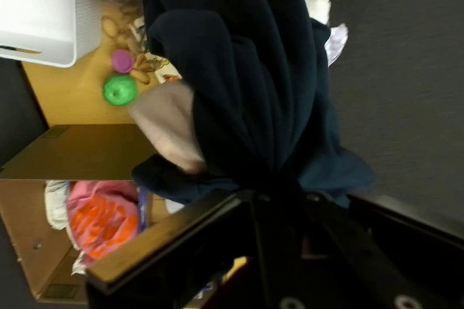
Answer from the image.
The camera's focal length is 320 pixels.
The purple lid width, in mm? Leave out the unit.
47
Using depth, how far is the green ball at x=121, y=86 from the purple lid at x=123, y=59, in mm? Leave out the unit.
60
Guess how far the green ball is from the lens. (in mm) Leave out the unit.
722
